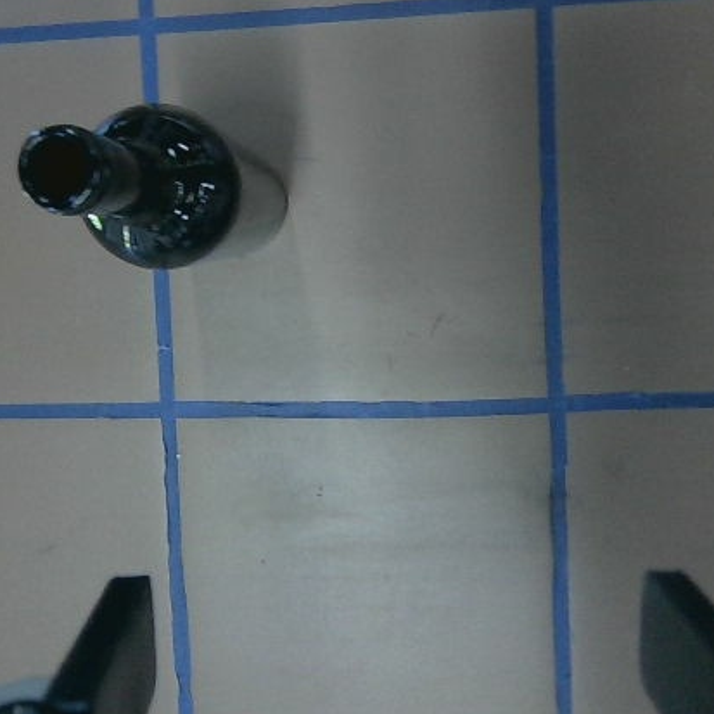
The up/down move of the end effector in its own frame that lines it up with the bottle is 87mm up.
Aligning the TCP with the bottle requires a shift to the left.
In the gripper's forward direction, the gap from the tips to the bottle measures 148mm.
